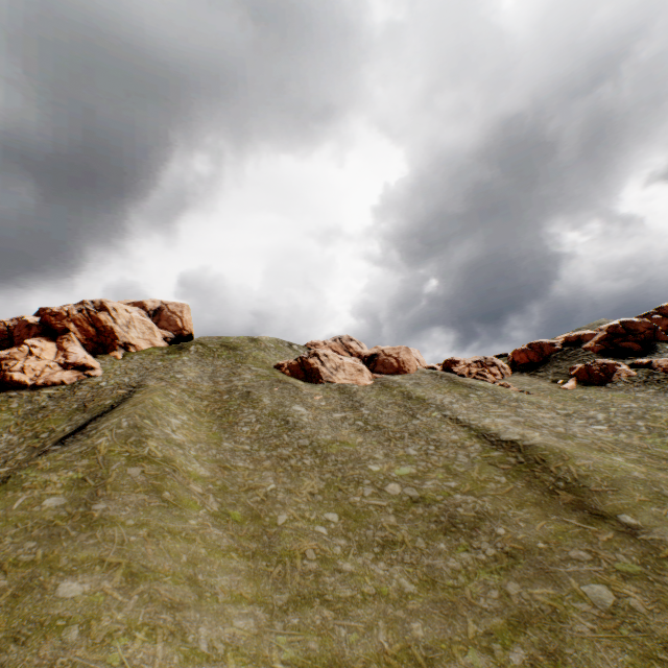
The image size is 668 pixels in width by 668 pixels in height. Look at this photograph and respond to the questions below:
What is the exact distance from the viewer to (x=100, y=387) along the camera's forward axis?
4725cm

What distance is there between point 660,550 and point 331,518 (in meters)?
18.6

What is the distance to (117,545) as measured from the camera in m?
17.1

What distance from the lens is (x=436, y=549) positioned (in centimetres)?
2034

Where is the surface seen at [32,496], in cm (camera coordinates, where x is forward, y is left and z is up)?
(2019, 1820, -981)

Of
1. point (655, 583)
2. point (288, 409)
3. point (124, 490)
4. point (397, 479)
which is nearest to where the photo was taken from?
point (655, 583)

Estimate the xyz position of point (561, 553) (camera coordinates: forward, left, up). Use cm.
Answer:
(1875, -1274, -1233)

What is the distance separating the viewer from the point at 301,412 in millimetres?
40625

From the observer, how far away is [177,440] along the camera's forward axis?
2961 centimetres

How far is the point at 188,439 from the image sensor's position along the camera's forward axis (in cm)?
3108

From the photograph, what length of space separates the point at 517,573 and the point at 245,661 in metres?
14.2

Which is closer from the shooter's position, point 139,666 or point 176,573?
point 139,666

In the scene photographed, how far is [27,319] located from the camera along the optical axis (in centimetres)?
5547

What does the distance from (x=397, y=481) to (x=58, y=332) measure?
59487mm

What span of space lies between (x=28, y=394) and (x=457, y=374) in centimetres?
6290

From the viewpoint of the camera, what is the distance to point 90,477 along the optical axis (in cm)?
2222

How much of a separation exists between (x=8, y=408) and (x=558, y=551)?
5754cm

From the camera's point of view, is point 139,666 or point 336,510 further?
point 336,510

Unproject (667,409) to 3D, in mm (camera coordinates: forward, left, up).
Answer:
(36781, -36724, -8333)

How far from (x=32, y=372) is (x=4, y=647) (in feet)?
158

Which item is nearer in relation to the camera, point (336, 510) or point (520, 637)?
point (520, 637)

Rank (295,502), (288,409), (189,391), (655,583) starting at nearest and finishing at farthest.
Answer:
(655,583), (295,502), (288,409), (189,391)

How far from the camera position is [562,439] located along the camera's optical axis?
1208 inches
